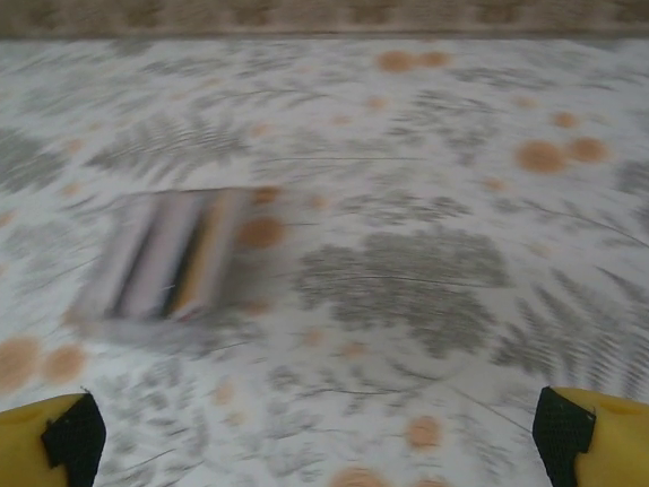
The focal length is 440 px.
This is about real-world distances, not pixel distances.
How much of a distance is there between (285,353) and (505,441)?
14.6cm

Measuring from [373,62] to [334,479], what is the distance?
15.38 inches

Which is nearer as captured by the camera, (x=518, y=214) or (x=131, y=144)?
(x=518, y=214)

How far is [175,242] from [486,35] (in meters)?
0.403

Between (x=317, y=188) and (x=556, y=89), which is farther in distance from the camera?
(x=556, y=89)

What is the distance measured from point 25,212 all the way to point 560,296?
44.3cm

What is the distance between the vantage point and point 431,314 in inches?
12.14

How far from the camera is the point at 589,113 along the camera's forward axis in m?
0.403

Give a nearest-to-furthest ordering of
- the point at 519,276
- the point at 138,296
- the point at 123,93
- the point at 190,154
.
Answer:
1. the point at 138,296
2. the point at 519,276
3. the point at 190,154
4. the point at 123,93

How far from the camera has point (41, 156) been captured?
0.423m

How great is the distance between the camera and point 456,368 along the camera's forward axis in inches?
11.28

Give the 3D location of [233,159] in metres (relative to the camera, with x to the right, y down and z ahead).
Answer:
(-0.083, -0.076, 0.402)

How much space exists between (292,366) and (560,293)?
19.3cm

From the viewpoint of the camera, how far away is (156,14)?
0.526 m

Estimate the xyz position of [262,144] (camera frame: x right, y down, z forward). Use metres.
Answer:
(-0.057, -0.093, 0.410)

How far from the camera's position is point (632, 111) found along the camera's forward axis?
1.315 ft

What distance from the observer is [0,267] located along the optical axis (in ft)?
1.163

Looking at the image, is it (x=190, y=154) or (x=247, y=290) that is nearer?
(x=247, y=290)

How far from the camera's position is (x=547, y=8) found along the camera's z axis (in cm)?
46.8

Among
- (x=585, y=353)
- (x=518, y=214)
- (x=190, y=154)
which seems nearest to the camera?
(x=585, y=353)

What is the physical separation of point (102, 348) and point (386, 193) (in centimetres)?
24.7

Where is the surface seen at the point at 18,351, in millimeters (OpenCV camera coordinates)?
(-223, 79, 313)

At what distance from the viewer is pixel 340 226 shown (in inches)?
13.91
